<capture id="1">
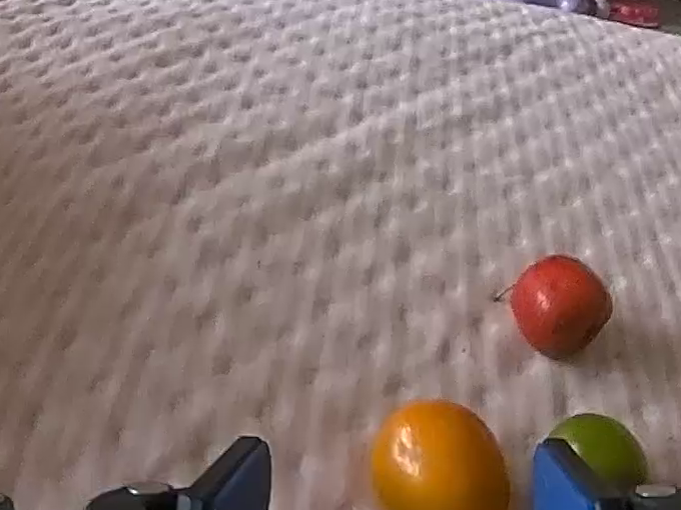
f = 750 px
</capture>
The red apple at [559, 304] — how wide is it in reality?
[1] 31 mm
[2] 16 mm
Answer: [1] 31 mm
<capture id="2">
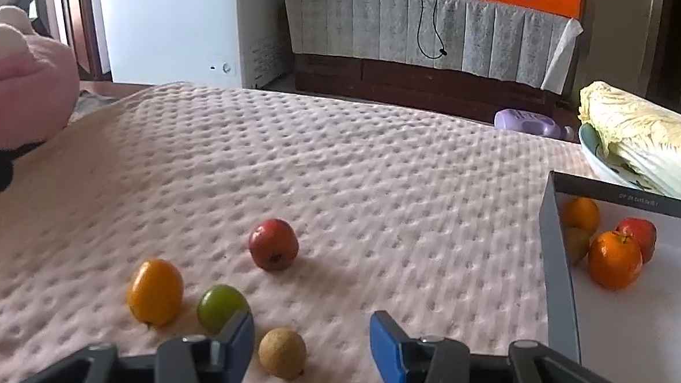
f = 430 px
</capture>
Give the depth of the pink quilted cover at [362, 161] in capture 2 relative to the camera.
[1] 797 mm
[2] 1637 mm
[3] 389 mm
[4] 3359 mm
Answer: [3] 389 mm
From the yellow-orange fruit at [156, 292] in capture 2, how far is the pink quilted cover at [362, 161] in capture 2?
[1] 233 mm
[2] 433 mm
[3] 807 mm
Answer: [1] 233 mm
